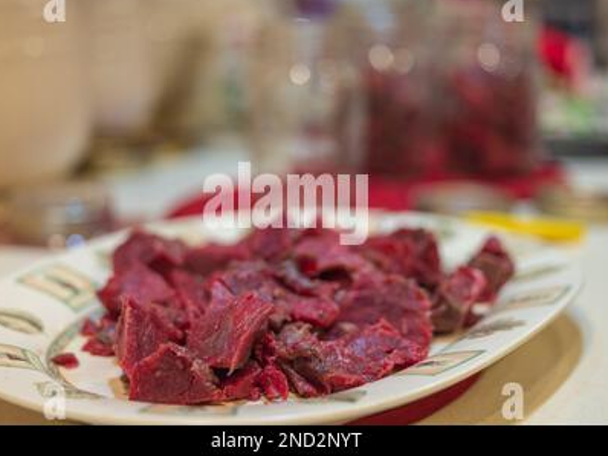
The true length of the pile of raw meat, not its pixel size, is 7.5 inches.
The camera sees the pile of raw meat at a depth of 23.8 inches.
